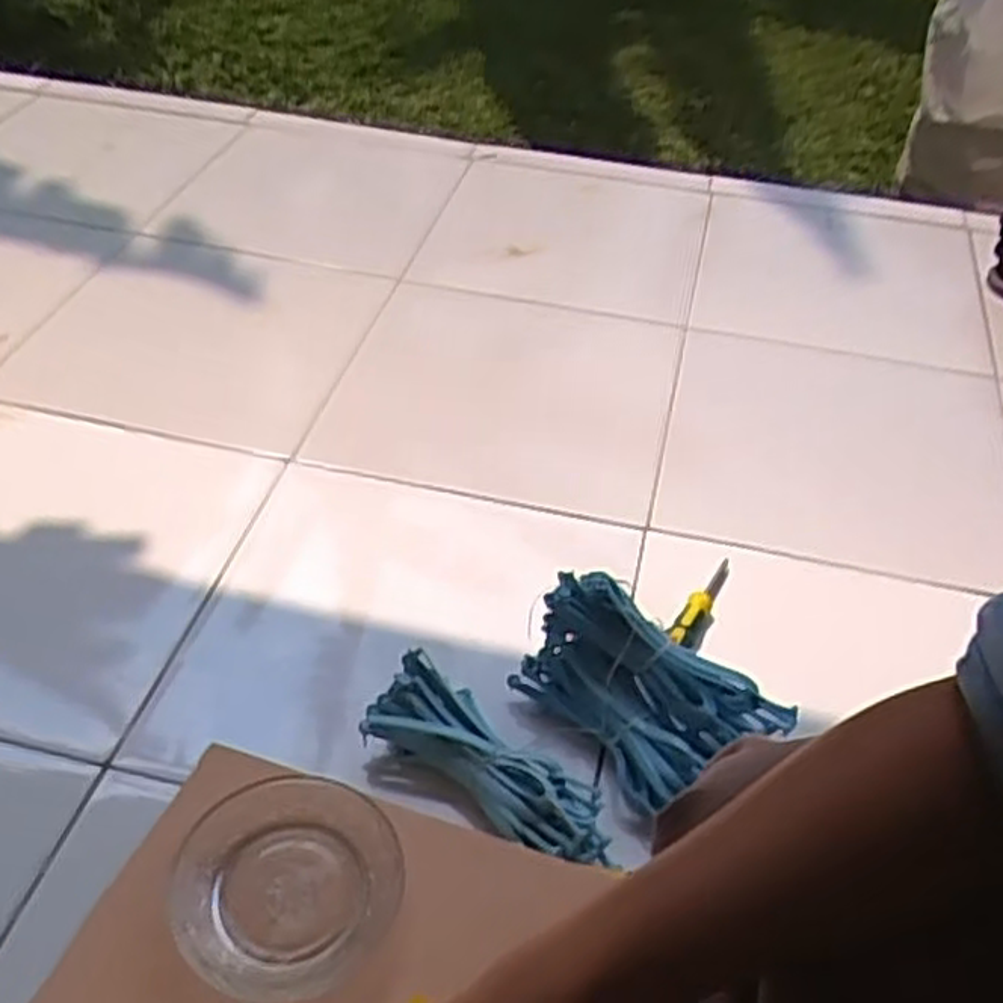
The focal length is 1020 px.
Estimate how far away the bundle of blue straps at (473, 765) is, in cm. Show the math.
Edges: (377, 696), (608, 863)
Physical size ≈ 22.6 cm
Size in the image = √((608 - 377)² + (863 - 696)²) = 285 px
Depth = focal length · physical size / size in the image = 1020 · 22.6 / 285 = 80.9 cm
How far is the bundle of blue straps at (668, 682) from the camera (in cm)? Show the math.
Edges: (558, 574), (785, 736)
Physical size ≈ 23.1 cm
Size in the image = √((785 - 558)² + (736 - 574)²) = 279 px
Depth = focal length · physical size / size in the image = 1020 · 23.1 / 279 = 84.5 cm
